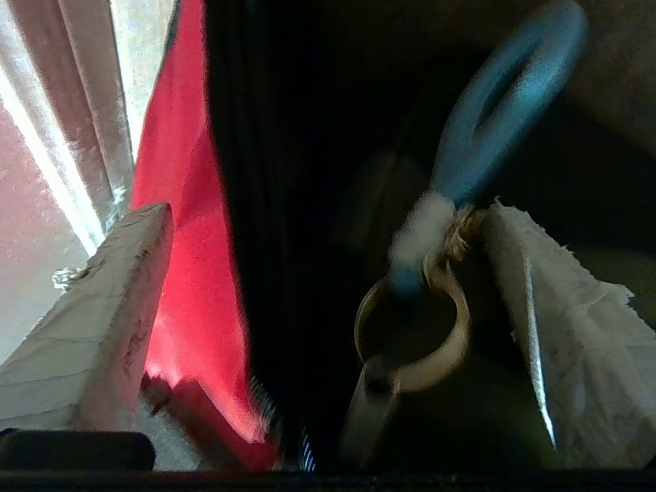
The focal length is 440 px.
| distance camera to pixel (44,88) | 22.1 centimeters. |
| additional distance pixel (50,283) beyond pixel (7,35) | 18.7 centimeters. |
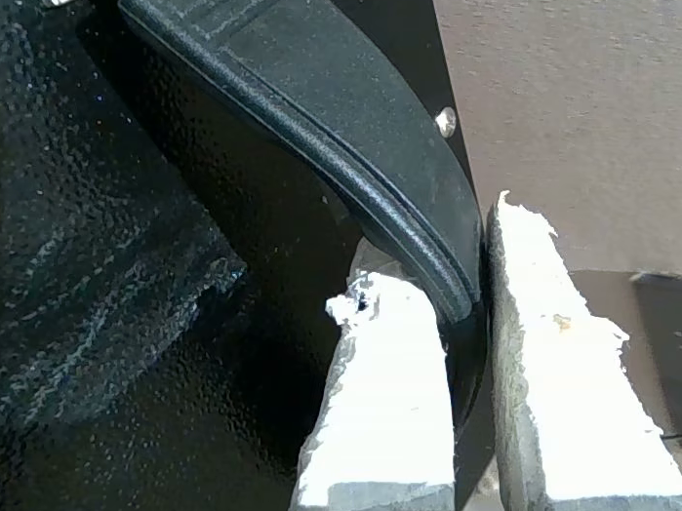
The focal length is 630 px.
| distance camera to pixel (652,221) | 30.6 centimeters. |
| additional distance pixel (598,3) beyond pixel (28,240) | 13.9 centimeters. |
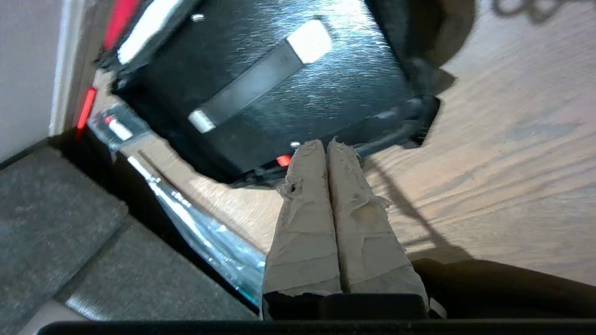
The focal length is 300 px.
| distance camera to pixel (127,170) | 76.5 centimeters. |
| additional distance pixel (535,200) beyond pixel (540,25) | 10.8 centimeters. |
